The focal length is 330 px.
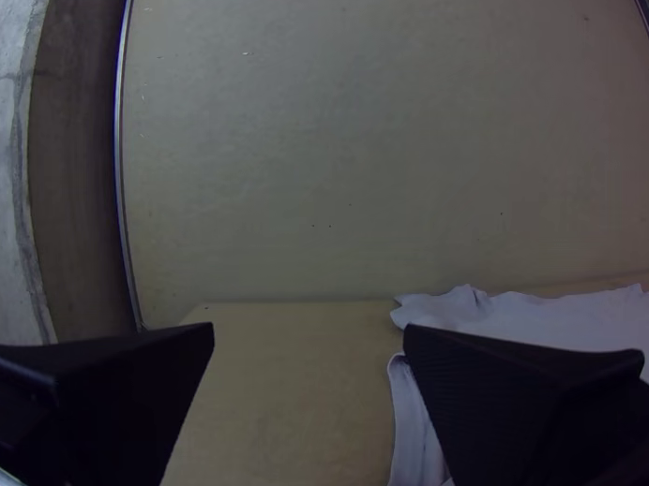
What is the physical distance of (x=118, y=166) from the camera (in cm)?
54.3

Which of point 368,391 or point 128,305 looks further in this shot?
point 128,305

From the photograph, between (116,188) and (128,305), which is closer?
(116,188)

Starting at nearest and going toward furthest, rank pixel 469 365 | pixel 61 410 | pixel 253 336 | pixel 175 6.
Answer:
pixel 61 410
pixel 469 365
pixel 253 336
pixel 175 6

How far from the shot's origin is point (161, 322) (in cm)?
61.3

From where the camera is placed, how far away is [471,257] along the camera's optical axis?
572 millimetres

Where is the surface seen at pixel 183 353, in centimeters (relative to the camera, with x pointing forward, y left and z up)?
(7.6, 3.7, -2.9)

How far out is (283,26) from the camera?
0.499m

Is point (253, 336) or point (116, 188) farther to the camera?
point (116, 188)

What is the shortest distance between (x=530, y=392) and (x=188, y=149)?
60.9 centimetres

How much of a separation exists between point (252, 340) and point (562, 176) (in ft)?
2.175

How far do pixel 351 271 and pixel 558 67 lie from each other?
64.7 cm

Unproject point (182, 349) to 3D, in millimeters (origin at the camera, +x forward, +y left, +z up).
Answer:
(76, 37, -28)

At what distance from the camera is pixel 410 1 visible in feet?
1.588

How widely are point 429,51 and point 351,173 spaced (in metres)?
0.284

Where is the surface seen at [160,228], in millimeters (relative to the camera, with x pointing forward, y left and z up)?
(573, 316, 30)

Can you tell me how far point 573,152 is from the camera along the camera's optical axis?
20.61 inches

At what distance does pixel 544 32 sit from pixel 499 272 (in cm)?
55.6

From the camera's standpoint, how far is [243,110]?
0.531 metres

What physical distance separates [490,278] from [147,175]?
27.52 inches

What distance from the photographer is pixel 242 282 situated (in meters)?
0.591

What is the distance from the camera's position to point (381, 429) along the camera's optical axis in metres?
0.241

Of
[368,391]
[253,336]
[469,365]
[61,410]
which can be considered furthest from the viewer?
[253,336]
